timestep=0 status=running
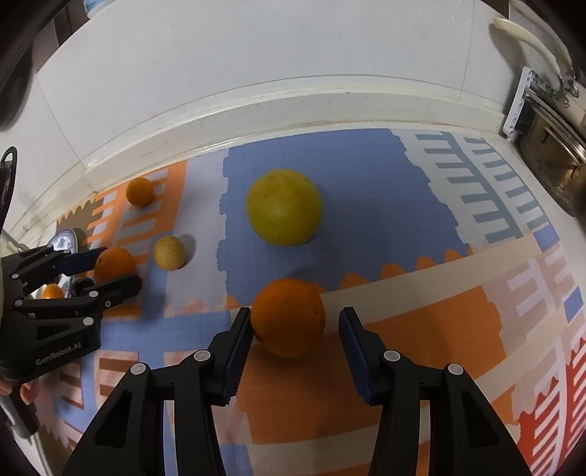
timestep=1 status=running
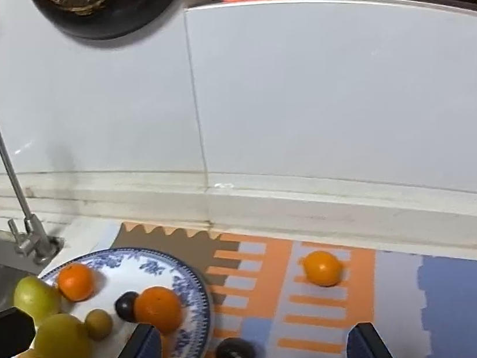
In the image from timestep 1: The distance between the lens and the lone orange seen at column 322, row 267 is 316 mm.
